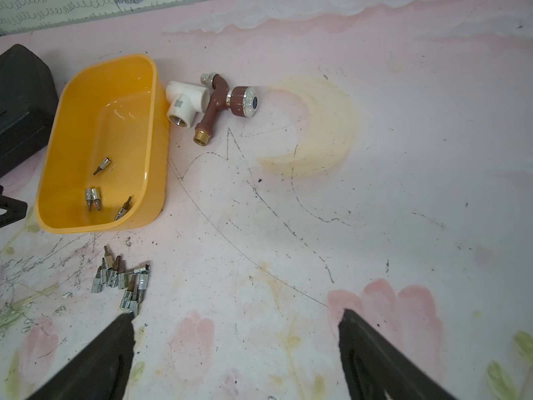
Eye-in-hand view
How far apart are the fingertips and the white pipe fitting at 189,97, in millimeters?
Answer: 302 millimeters.
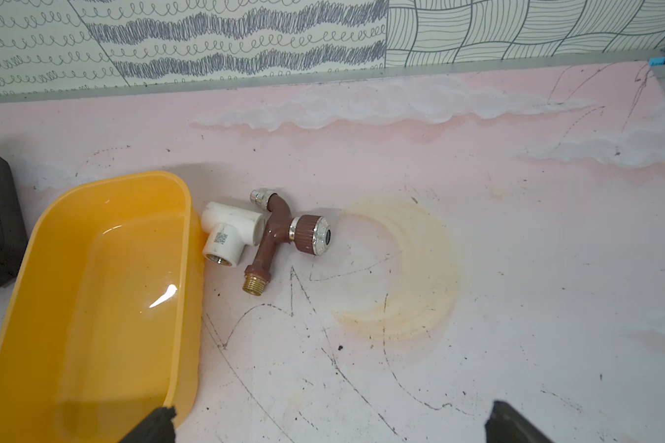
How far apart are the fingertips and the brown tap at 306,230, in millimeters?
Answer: 242 millimeters.
